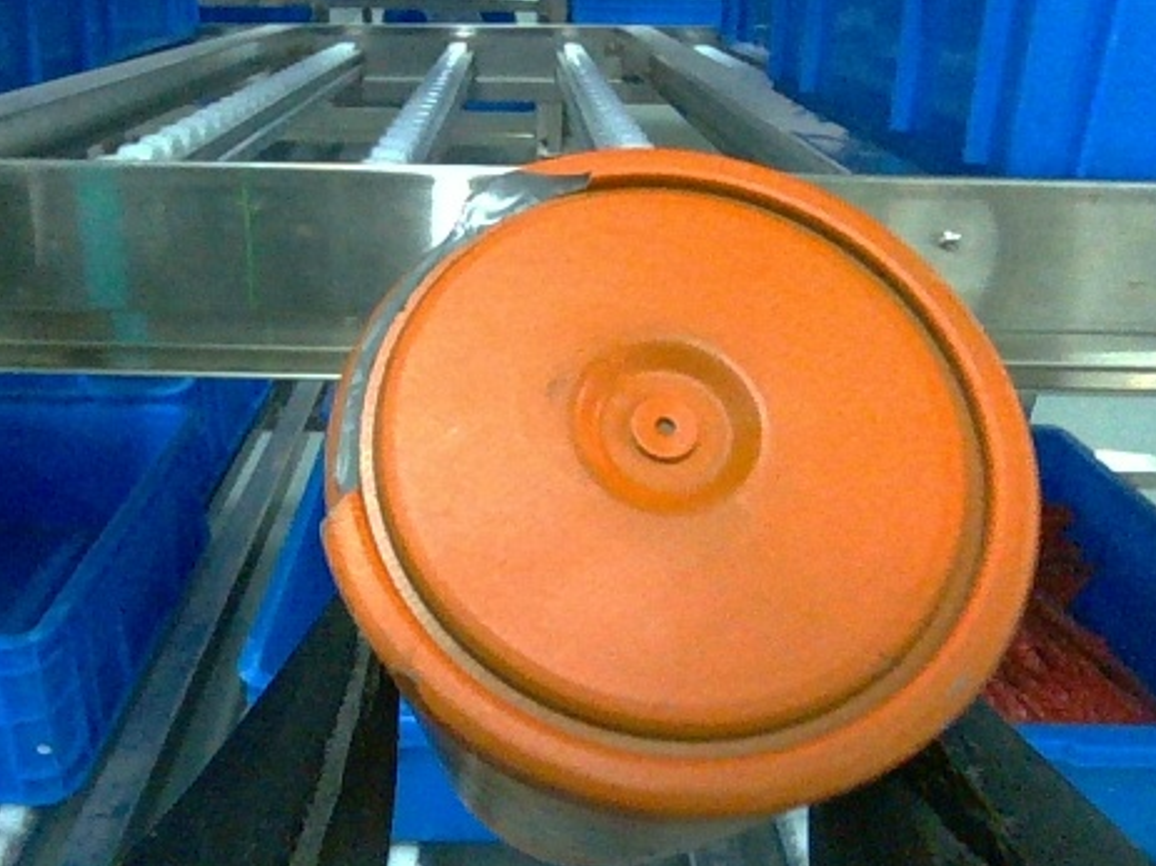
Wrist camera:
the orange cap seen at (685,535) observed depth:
6 centimetres
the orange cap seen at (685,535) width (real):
4 centimetres
